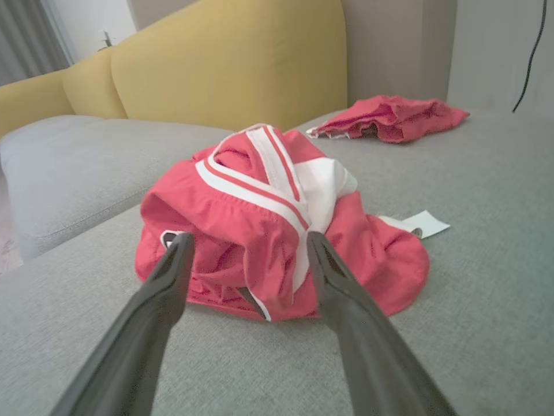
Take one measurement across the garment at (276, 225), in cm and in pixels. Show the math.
Real span: about 18.9 cm
Edges: (145, 198), (427, 257)
Span in the image = sqrt((427 - 145)^2 + (257 - 198)^2) = 288 px
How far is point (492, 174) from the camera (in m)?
0.288
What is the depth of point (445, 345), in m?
0.161
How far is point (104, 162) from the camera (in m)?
0.662
